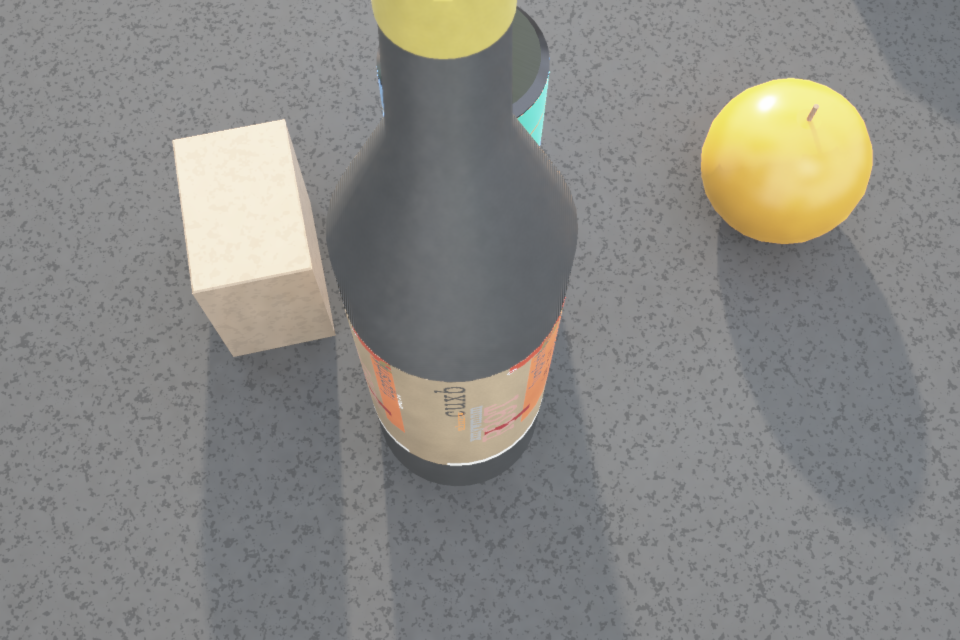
the box at column 252, row 238 camera distance: 41 cm
range the surface at column 75, row 323 to the box at column 252, row 238: 13 cm
depth reading for the surface at column 531, row 552: 44 cm
